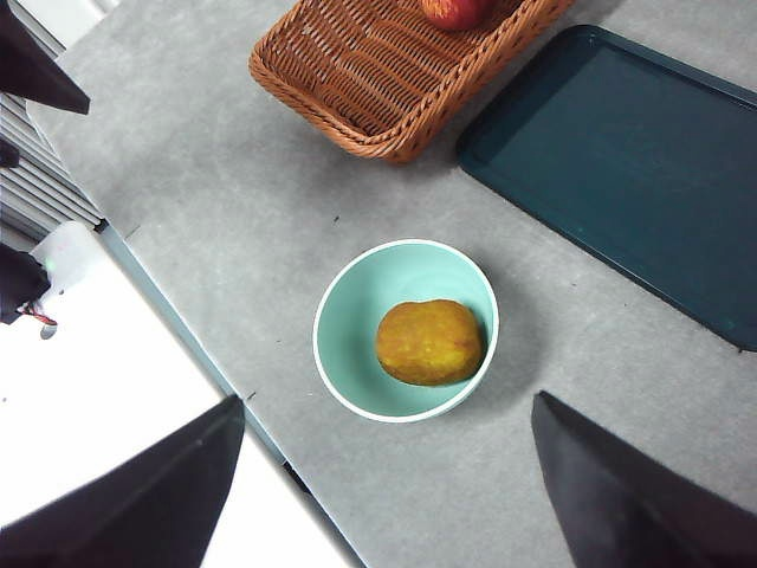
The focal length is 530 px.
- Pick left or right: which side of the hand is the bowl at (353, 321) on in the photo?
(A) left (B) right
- (A)
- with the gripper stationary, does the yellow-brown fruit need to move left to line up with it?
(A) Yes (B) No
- (A)
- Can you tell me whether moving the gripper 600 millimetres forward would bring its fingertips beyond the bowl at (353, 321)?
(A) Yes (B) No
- (A)
